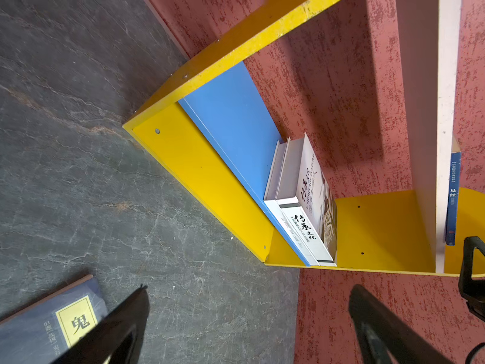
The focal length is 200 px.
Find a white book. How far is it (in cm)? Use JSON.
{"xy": [305, 200], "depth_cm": 38.7}
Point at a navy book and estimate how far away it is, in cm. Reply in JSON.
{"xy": [38, 334], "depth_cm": 21.7}
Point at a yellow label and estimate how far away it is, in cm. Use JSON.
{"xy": [76, 317], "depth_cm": 23.9}
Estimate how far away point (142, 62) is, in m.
0.385
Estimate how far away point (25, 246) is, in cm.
22.7
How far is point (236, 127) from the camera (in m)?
0.354
